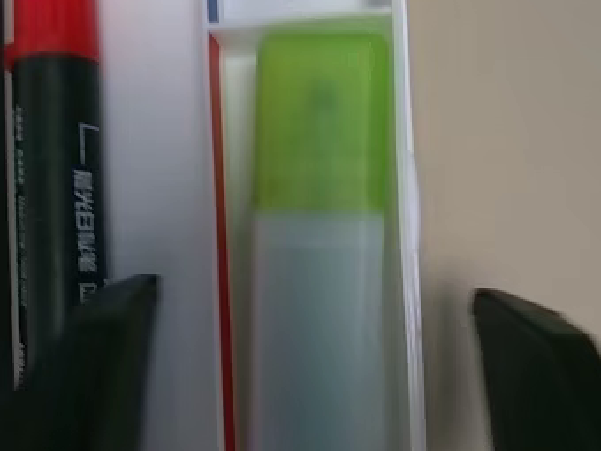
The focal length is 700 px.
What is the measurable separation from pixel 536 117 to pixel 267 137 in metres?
0.055

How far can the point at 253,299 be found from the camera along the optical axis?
13.8cm

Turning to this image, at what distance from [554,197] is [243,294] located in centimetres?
6.6

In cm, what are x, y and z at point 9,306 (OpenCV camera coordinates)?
(-5.9, 1.6, 13.8)

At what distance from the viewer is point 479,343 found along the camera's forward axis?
0.115 meters

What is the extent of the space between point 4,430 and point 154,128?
3.34 inches

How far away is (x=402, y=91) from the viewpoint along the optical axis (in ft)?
0.467

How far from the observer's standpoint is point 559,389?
0.087 metres

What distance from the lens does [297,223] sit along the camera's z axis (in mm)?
137

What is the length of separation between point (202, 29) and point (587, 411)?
0.354 feet

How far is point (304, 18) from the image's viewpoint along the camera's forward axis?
0.474ft

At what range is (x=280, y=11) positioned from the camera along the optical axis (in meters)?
0.150

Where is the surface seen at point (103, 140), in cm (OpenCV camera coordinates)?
(-4.2, -1.8, 15.0)

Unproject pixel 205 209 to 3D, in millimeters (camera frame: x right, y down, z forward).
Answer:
(-20, -3, 146)

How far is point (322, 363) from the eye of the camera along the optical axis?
0.444 feet

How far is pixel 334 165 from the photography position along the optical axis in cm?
13.7

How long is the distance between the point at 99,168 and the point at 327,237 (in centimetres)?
5.0
